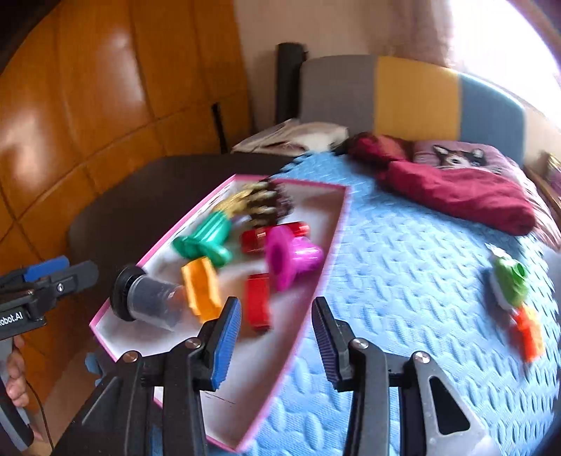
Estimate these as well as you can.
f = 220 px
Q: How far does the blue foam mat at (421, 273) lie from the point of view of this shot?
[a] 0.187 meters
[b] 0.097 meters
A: a
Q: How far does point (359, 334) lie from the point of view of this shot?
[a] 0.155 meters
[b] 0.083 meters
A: a
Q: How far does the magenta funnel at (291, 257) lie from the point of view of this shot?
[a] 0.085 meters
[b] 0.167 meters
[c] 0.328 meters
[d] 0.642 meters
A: b
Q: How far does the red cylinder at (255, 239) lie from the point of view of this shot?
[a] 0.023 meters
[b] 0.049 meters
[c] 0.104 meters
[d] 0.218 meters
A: d
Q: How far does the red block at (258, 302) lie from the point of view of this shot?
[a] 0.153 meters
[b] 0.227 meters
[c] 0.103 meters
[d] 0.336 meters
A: a
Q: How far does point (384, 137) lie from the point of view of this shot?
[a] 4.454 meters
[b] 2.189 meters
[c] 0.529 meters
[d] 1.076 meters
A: c
